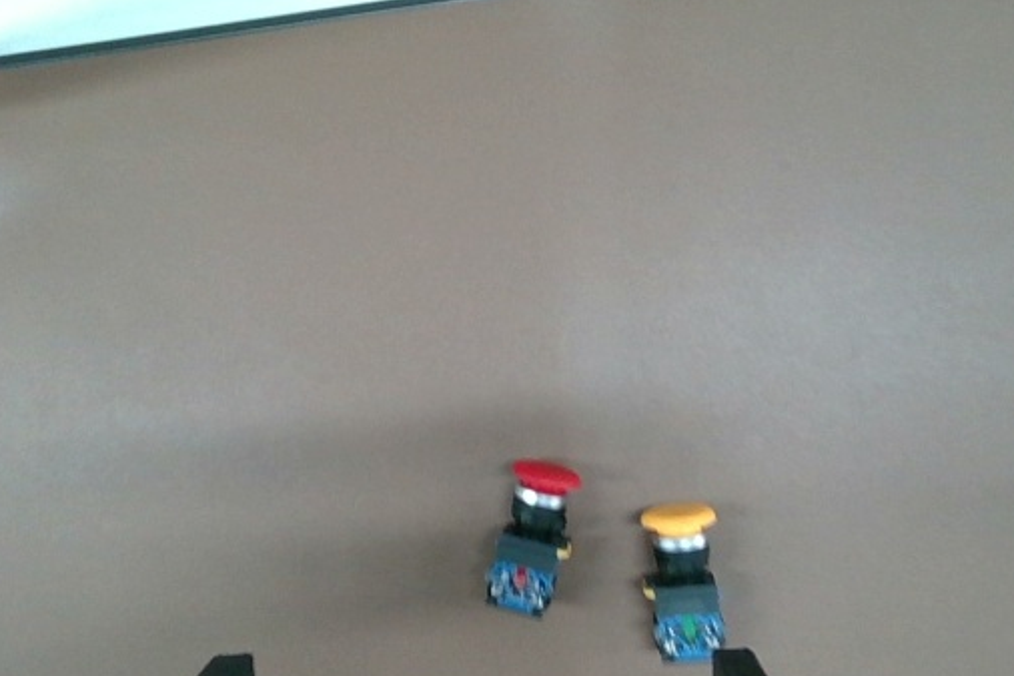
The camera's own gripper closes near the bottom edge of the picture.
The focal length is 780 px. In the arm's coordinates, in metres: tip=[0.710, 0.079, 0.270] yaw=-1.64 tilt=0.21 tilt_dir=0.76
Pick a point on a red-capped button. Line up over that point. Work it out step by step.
Red-capped button: at (546, 478)
Spot straight below the gripper: (587, 500)
Offset right in the picture ≈ -0.019 m
Offset up in the picture ≈ 0.015 m
Picture right, in the arm's axes = (cos(yaw), sin(yaw)) = (cos(-1.64), sin(-1.64)) = (-0.069, -0.998)
Picture up, in the arm's axes = (-sin(yaw), cos(yaw)) = (0.998, -0.069)
Move = offset right * picture right + offset up * picture up = -0.019 * (-0.069, -0.998) + 0.015 * (0.998, -0.069) = (0.016, 0.018) m
Target = tip + move = (0.710, 0.079) + (0.016, 0.018) = (0.726, 0.097) m
Distance to move = sqrt(0.016^2 + 0.018^2) = 0.024 m
Lined up before moving (within 0.02 m)? 0.024 >= 0.02, so no
